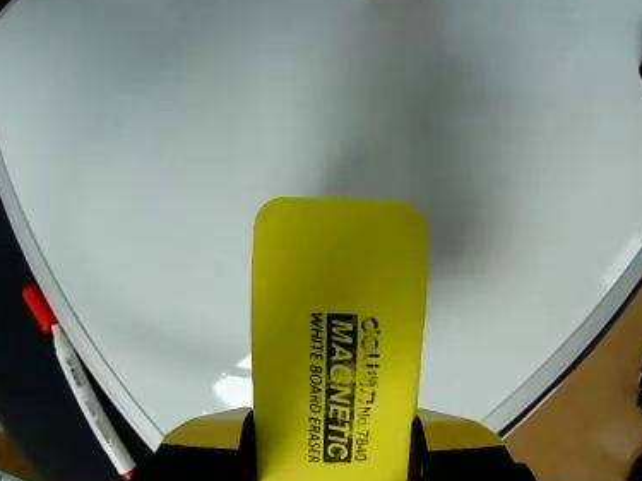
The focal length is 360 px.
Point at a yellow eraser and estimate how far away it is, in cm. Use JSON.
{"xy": [336, 262], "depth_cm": 9.2}
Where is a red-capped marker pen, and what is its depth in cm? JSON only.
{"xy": [40, 308], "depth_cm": 19.4}
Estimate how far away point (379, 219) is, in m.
0.093
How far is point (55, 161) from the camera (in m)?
0.196
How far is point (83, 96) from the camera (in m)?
0.195
